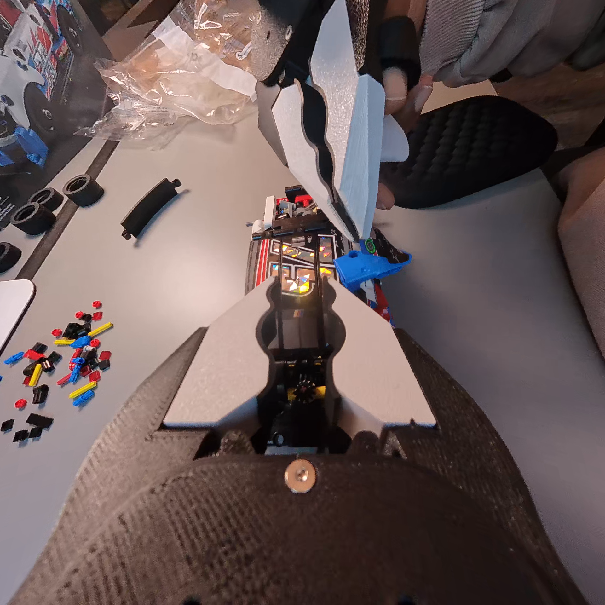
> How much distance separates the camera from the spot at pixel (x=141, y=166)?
39.7 cm.
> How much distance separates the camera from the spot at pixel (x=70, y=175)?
42.2 cm.
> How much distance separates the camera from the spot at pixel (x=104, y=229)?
33.8 cm.
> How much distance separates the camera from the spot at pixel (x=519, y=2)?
16.9 cm.
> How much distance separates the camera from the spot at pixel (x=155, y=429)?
6.2 cm.
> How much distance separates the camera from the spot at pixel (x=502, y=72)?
24.9 cm.
